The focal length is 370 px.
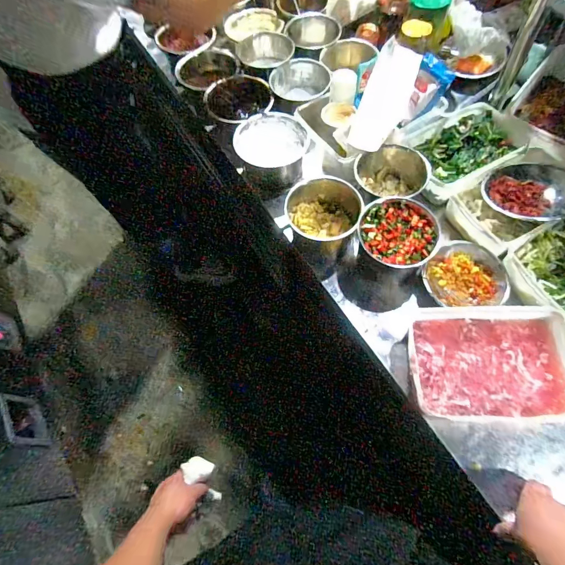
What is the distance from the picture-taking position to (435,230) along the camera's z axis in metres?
0.713

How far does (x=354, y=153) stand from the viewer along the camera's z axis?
0.793 meters

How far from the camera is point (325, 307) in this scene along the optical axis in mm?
780

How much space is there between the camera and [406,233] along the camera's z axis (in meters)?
0.729

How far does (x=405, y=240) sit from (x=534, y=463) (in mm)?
448

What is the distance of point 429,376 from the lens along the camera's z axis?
2.152 ft

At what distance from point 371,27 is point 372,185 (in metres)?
0.513

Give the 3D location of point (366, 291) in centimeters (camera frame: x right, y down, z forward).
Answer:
(18.4, 1.9, 78.0)

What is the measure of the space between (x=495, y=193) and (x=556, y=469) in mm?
538

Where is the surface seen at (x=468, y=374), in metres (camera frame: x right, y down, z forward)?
(0.337, 0.164, 0.653)

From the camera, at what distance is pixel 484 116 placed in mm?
861

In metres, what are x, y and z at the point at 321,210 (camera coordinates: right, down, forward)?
(0.092, -0.166, 0.821)

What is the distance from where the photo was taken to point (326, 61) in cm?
96.9

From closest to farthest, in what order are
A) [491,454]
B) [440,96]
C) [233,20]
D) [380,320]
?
[491,454], [380,320], [440,96], [233,20]

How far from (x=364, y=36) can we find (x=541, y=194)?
2.193 ft

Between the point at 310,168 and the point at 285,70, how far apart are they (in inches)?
12.74

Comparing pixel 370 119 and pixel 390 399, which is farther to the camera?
pixel 370 119

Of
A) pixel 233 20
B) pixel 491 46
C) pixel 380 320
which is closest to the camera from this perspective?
pixel 380 320

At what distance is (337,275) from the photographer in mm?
790

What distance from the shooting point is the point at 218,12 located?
1043mm

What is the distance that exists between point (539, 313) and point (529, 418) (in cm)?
19.0

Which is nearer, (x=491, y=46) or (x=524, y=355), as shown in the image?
(x=524, y=355)

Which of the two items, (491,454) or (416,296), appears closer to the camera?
(491,454)
